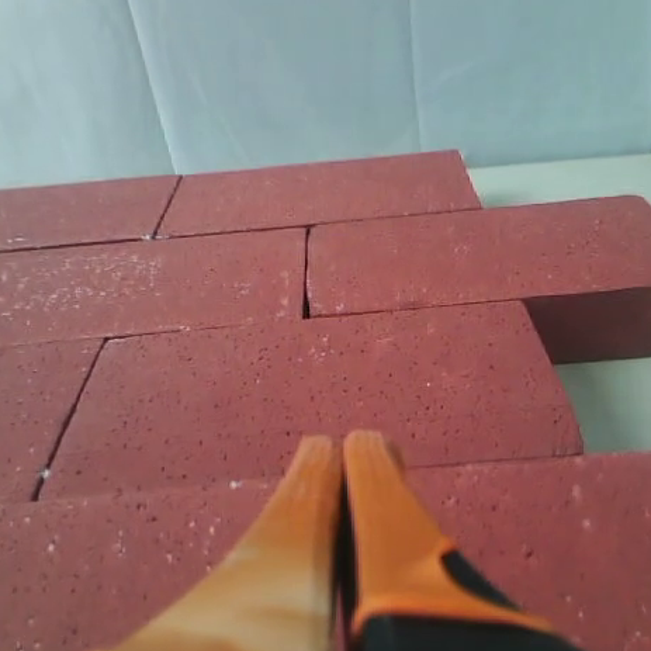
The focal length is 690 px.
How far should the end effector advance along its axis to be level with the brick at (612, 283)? 269 mm along the approach axis.
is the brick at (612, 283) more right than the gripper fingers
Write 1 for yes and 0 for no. 1
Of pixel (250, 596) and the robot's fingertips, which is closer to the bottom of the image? Pixel (250, 596) is nearer the bottom of the image than the robot's fingertips.
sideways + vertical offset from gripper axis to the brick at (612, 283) Move the gripper 153 mm to the right and 55 mm down.
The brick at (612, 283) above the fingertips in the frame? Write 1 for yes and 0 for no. 1.
